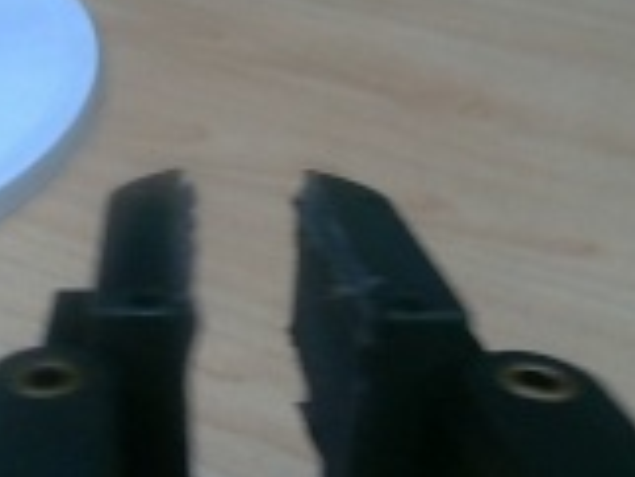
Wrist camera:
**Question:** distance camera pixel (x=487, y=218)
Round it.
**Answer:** 30 cm

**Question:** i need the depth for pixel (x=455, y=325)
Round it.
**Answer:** 8 cm

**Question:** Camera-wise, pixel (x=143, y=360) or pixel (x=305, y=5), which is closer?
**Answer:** pixel (x=143, y=360)

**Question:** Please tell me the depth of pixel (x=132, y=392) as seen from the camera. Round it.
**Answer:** 8 cm

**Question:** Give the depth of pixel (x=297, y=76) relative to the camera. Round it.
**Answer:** 34 cm

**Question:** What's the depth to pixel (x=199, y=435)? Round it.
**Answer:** 22 cm

